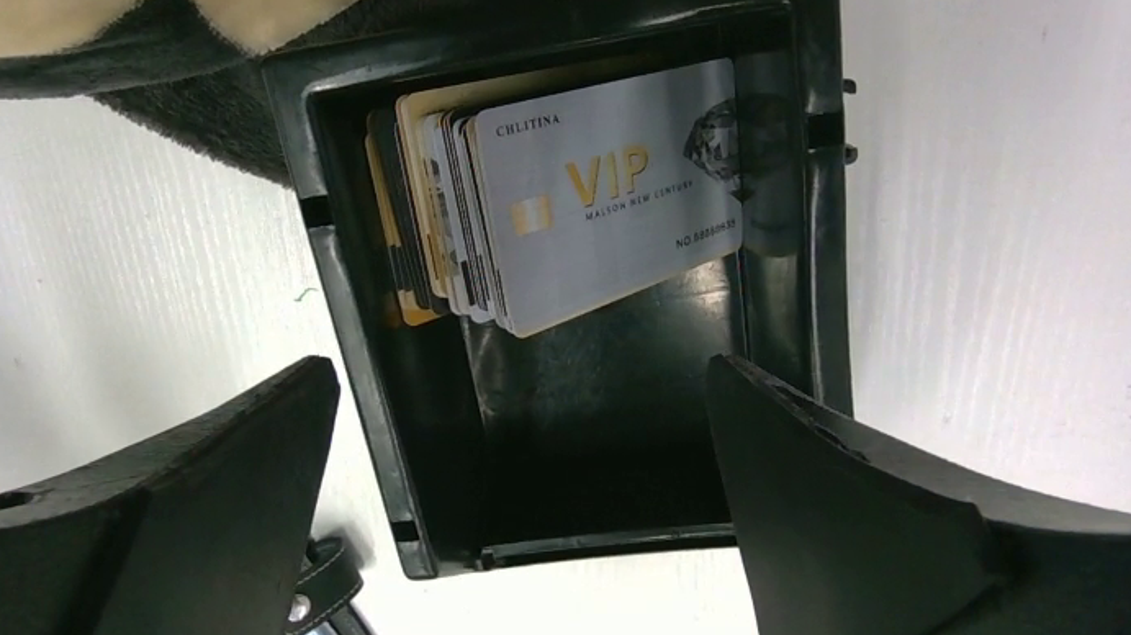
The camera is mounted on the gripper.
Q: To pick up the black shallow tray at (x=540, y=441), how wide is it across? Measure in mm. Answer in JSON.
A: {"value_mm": 119}
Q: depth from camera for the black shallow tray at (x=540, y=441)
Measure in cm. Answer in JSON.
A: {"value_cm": 26.5}
